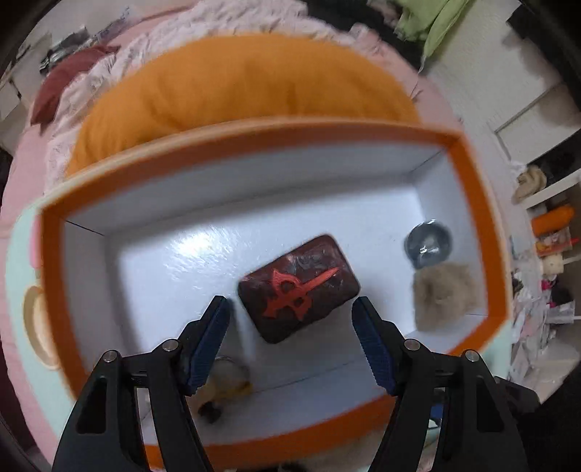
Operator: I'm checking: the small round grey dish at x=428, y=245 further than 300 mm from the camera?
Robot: No.
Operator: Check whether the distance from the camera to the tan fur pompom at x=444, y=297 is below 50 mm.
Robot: No.
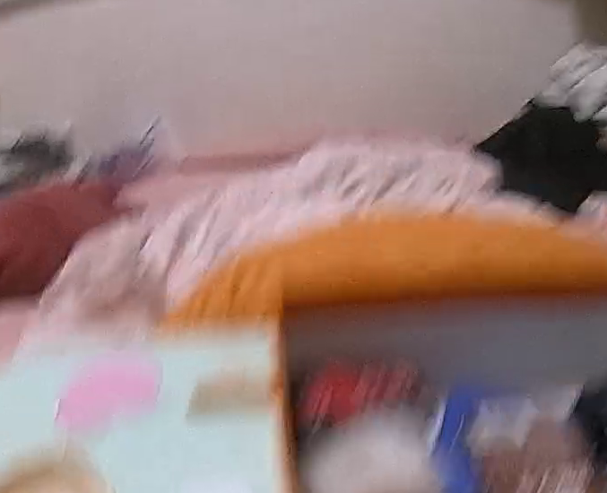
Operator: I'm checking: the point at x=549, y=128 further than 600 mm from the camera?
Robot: Yes.
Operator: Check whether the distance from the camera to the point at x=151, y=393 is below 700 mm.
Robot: Yes.
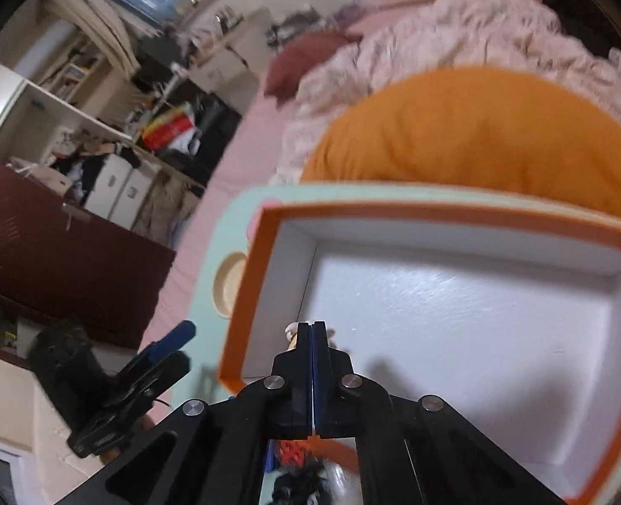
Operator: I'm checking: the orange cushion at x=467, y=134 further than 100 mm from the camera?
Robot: Yes.
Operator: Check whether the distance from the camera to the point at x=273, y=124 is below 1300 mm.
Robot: Yes.
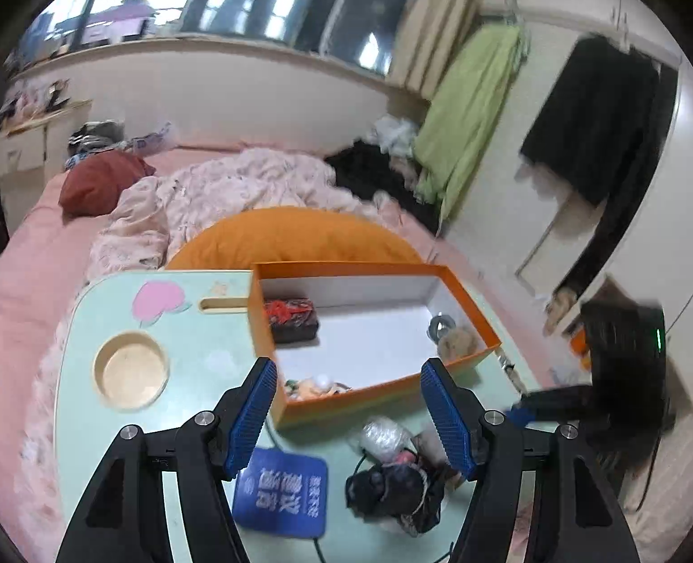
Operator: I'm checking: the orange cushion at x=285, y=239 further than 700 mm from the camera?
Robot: No.
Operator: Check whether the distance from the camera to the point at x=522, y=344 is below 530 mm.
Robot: No.
